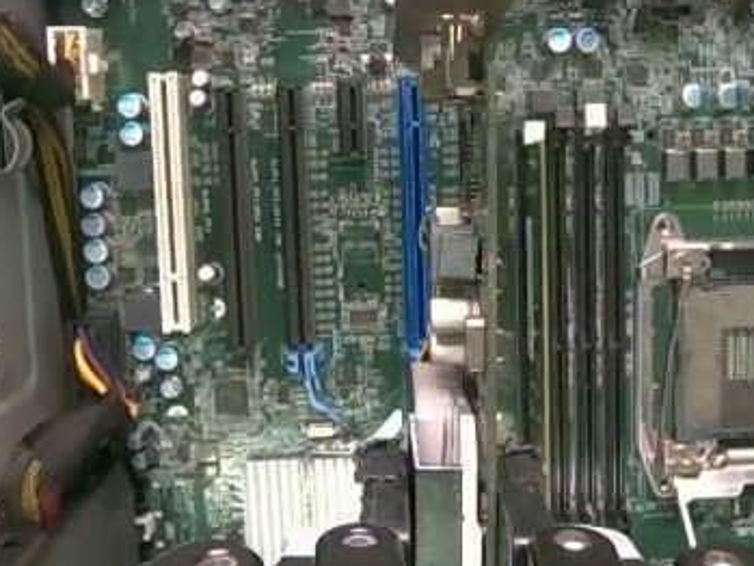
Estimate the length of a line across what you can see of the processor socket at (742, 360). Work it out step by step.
True span: about 8.0 cm
Opposite edges: (739, 240), (745, 463)
Span in pixels = sqrt((745 - 739)^2 + (463 - 240)^2) = 223 px
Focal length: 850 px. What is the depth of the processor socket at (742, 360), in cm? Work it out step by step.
Depth = focal length * true span / span in pixels = 850 * 8.0 / 223 = 30.5 cm
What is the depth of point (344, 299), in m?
0.297
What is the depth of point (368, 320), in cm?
29.7
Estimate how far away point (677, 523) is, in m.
0.307
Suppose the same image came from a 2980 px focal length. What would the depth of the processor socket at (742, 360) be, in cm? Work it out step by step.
Depth = focal length * true span / span in pixels = 2980 * 8.0 / 223 = 106.9 cm
